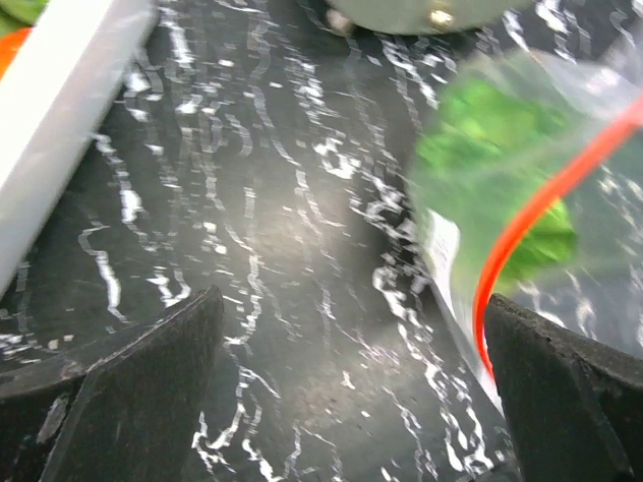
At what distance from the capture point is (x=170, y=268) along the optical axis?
38.8cm

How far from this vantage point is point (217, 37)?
418 mm

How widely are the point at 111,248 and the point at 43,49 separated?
17.5cm

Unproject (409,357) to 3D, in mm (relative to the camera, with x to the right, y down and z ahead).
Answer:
(83, 110, 407)

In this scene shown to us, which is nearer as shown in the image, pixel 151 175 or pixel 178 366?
pixel 178 366

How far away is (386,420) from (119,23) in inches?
15.29

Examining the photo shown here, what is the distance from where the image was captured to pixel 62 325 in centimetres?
37.2

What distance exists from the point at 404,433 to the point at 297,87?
340 mm

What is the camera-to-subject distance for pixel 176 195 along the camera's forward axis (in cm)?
39.6

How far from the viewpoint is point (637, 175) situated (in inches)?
18.33

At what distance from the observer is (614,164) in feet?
1.52

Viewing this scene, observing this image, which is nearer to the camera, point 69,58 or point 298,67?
point 69,58

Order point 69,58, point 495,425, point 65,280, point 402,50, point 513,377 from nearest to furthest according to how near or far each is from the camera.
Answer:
1. point 513,377
2. point 69,58
3. point 65,280
4. point 495,425
5. point 402,50

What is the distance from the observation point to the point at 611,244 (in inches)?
17.76

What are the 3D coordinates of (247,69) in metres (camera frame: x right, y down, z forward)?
(-0.068, -0.160, 0.418)

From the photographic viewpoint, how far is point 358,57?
43.5cm

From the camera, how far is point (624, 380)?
70 mm

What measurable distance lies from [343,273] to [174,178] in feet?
0.56

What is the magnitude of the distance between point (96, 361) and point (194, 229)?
0.31 m

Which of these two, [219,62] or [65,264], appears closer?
[65,264]

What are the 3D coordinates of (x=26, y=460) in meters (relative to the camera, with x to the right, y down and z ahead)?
(-0.043, 0.032, 0.067)

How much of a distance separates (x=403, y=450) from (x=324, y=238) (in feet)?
0.69

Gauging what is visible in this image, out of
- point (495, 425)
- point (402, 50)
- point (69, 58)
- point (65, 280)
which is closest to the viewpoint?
point (69, 58)
